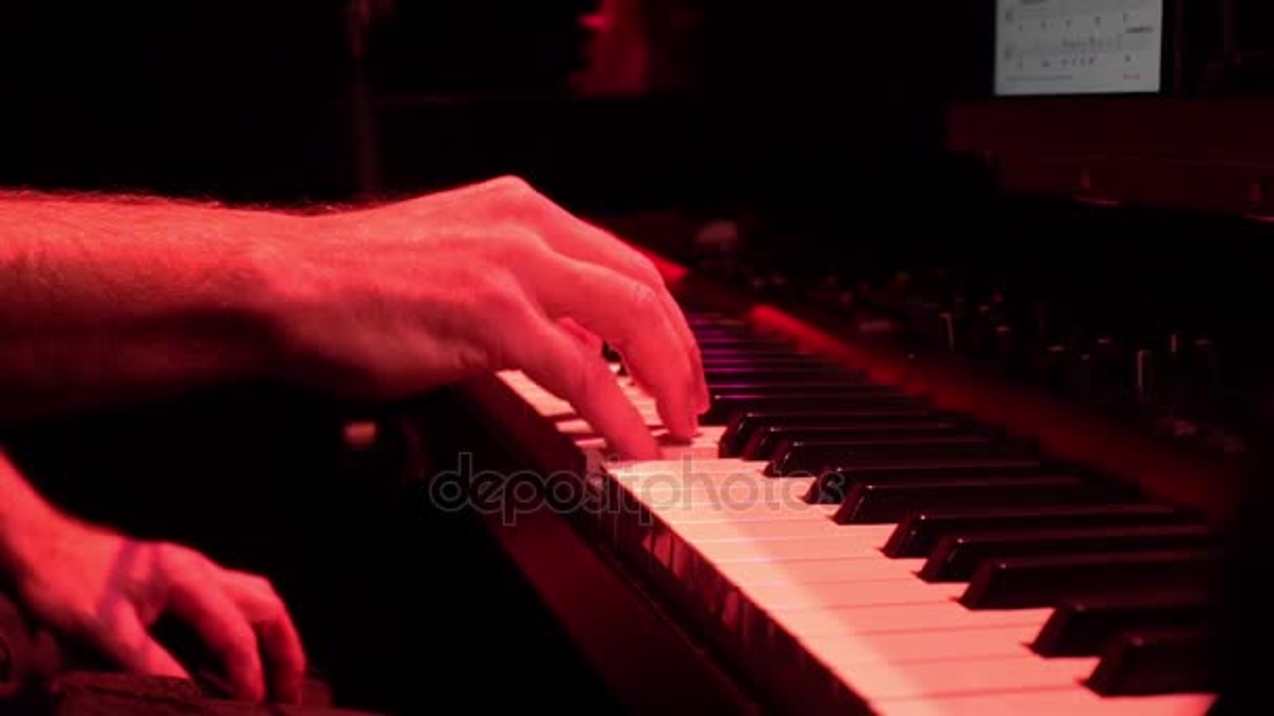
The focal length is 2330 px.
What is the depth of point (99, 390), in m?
0.678
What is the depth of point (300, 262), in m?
0.668
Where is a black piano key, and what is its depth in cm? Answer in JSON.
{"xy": [1013, 518], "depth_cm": 60.7}
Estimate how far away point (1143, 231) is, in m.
0.877
